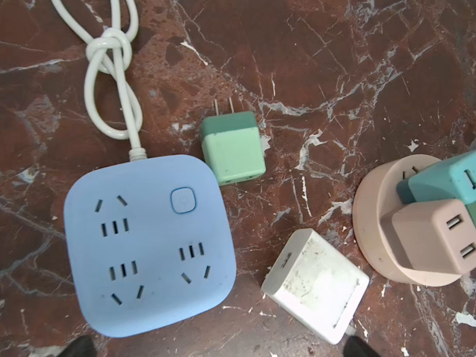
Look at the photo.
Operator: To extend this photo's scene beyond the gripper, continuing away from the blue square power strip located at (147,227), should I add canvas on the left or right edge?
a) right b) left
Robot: a) right
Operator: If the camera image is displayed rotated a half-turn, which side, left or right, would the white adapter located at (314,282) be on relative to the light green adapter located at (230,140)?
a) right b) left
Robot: b) left
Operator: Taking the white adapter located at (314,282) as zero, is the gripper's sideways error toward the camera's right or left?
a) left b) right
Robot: a) left
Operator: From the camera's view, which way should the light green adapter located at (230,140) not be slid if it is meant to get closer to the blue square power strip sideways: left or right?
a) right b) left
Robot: a) right
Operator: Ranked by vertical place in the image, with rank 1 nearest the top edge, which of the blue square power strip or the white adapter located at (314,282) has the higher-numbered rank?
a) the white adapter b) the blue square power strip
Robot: a) the white adapter
